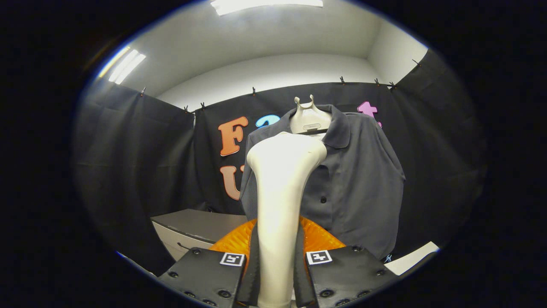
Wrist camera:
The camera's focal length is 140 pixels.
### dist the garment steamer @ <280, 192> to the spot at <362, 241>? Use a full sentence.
The vector from the garment steamer @ <280, 192> to the spot at <362, 241> has a length of 32.9 centimetres.

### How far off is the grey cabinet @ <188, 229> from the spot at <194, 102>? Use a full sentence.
The grey cabinet @ <188, 229> lies at a distance from the spot at <194, 102> of about 194.9 centimetres.

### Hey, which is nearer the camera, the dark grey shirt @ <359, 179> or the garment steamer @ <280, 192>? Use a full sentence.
Weighing the dark grey shirt @ <359, 179> against the garment steamer @ <280, 192> for camera distance, the nearer is the garment steamer.

